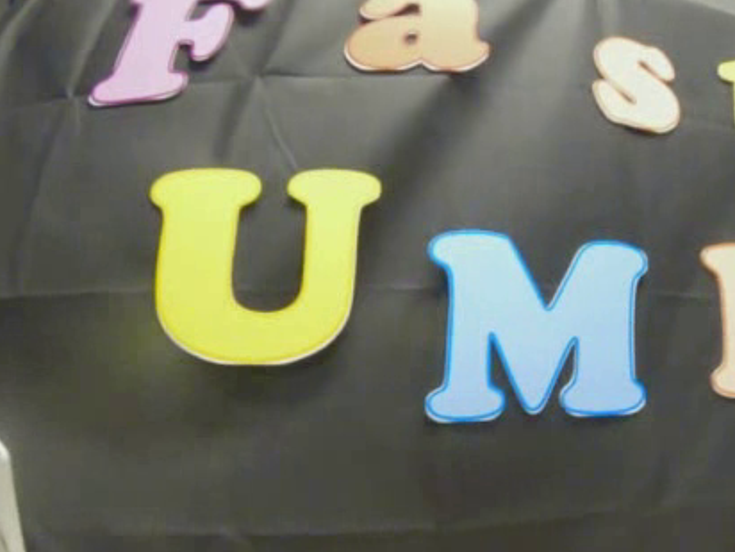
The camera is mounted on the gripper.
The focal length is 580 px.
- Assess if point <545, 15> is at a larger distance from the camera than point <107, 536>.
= Yes
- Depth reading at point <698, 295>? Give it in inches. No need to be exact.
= 33
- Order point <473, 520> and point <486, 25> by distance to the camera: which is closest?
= point <473, 520>
